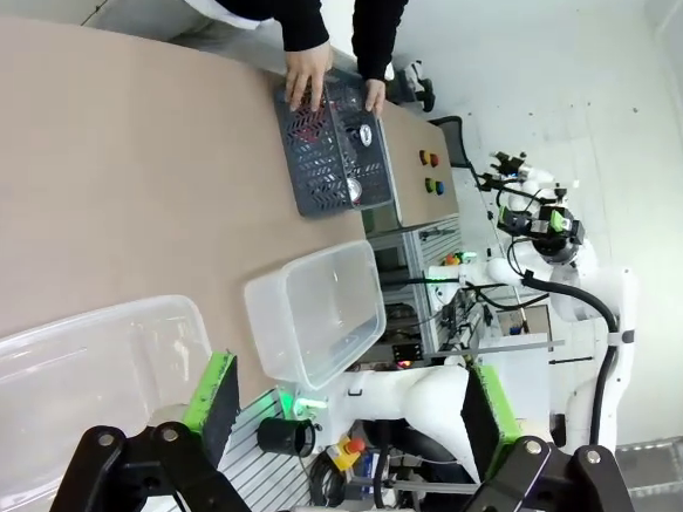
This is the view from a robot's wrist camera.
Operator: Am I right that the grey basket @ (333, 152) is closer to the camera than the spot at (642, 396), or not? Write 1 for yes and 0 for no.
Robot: 1
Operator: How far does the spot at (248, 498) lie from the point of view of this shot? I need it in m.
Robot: That's 0.79m.
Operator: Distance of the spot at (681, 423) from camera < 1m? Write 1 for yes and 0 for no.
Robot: 0
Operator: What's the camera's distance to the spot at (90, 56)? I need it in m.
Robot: Estimated at 0.47m.
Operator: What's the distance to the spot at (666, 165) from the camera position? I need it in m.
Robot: Close to 2.67m.
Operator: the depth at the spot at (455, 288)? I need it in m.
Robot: Close to 2.17m.
